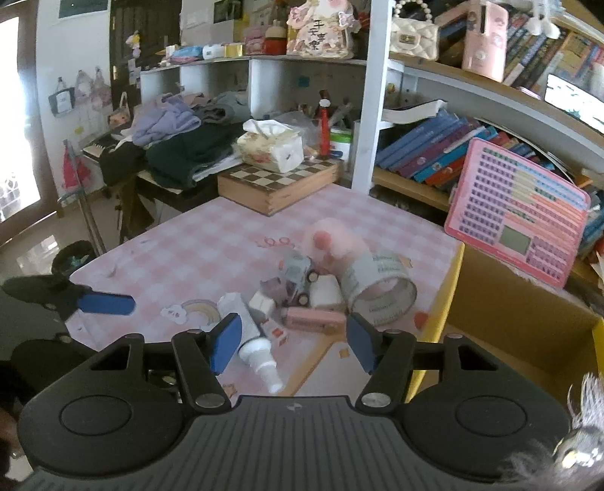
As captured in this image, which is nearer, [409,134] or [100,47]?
[409,134]

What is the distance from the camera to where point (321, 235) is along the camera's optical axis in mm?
352

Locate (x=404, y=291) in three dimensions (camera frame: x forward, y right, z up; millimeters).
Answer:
(325, 137, -49)

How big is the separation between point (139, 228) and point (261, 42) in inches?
25.87

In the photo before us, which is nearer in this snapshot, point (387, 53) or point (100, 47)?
point (387, 53)

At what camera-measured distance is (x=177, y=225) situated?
48.8 cm

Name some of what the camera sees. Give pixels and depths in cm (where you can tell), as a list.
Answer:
- pink box (313, 319): 31.1 cm
- yellow cardboard container (510, 314): 26.4 cm
- white spray bottle (245, 325)
- wooden chessboard box (279, 181): 54.1 cm
- grey toy car (298, 272): 32.6 cm
- pink plush toy (332, 238): 35.0 cm

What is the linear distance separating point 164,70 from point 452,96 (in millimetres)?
1305

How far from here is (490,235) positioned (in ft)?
1.54

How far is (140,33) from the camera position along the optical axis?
1.27 m

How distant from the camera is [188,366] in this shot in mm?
70

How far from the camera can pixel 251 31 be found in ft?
2.20

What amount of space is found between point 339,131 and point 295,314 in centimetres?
55.7

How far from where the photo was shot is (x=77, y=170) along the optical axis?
81.3 centimetres

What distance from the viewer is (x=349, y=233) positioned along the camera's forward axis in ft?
1.23

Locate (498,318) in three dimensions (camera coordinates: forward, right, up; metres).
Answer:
(0.278, 0.258, -0.084)

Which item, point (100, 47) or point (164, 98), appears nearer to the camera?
point (164, 98)

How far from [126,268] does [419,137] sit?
65.7 centimetres
